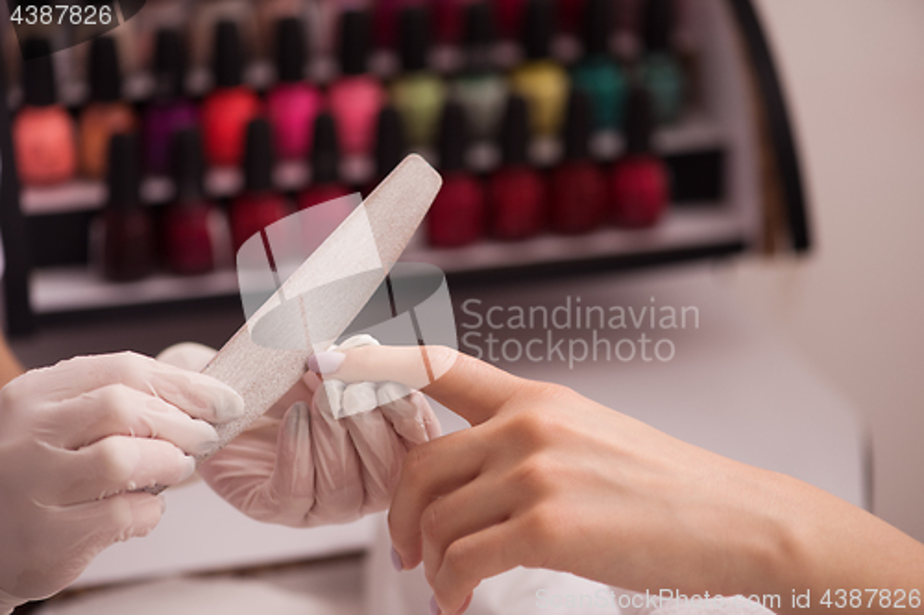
> From this vantage point, how far off is the nail polish display shelf at pixel (448, 259)?
74.4 centimetres
> Which has the larger distance to the camera, the white latex glove at pixel (318, 447) or the nail polish bottle at pixel (457, 187)?
the nail polish bottle
> I want to know how far the spot at pixel (400, 54) is from the camera.
74.2 centimetres
